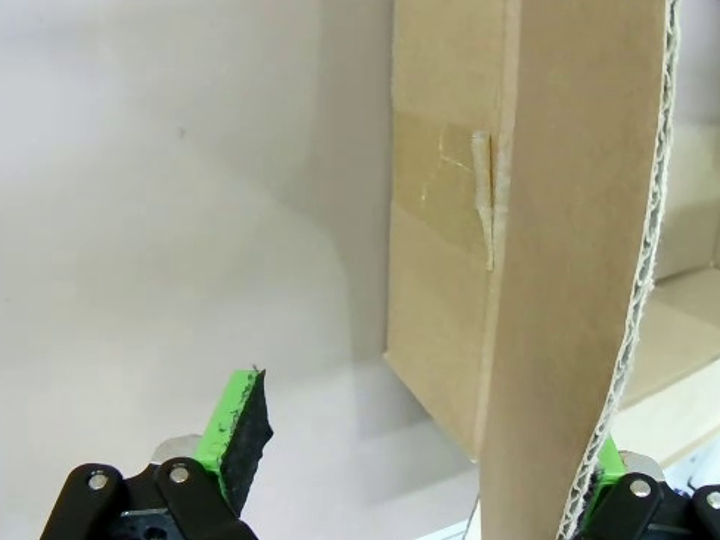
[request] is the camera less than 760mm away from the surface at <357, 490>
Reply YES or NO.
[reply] YES.
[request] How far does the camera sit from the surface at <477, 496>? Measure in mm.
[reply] 414mm.
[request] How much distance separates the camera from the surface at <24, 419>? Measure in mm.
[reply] 244mm.
